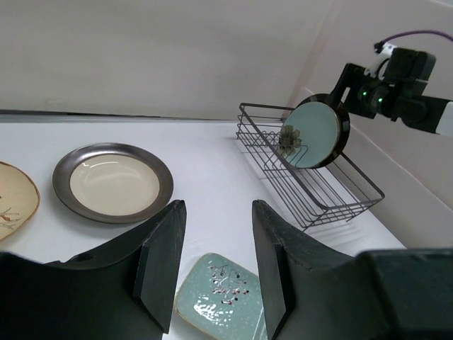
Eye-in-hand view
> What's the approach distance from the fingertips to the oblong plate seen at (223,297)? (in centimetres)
4.7
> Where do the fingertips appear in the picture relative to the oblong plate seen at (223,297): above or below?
above
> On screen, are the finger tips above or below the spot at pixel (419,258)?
above
